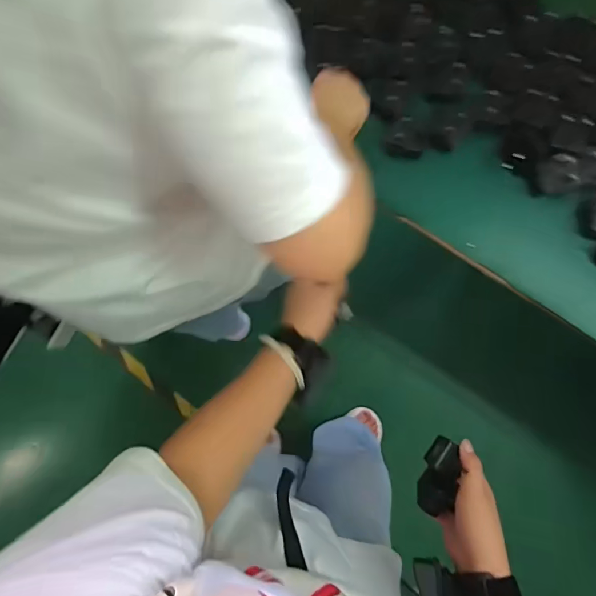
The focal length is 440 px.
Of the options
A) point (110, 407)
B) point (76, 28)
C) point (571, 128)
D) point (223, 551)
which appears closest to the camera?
point (76, 28)

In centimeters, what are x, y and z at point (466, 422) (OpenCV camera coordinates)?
(57.1, 42.0, 149.6)

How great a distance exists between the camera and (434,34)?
567 mm

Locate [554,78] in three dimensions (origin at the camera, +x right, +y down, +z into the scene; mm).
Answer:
(307, -264, 530)

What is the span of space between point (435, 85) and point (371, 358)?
1047 millimetres

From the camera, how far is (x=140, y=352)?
4.563 ft

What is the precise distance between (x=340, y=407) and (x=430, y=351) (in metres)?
0.35

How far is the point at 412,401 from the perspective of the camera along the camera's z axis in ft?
4.88

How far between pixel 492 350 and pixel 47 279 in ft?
4.33

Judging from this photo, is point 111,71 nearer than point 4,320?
Yes

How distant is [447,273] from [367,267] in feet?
0.82

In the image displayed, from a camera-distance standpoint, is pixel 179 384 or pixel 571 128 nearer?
pixel 571 128

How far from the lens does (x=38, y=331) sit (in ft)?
3.52

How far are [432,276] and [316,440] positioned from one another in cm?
62.3

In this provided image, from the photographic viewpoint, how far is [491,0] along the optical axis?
0.55 meters

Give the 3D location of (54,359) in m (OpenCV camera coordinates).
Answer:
(-0.638, 0.160, 1.156)

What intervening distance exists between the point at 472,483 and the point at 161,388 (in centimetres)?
113.3

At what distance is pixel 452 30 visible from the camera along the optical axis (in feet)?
1.84

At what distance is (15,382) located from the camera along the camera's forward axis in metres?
1.06

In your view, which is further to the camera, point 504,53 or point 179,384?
point 179,384

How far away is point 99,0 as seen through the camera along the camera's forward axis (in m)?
0.18

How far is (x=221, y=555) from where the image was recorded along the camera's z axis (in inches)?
17.14

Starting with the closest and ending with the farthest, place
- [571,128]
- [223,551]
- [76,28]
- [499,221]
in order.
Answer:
[76,28], [223,551], [571,128], [499,221]
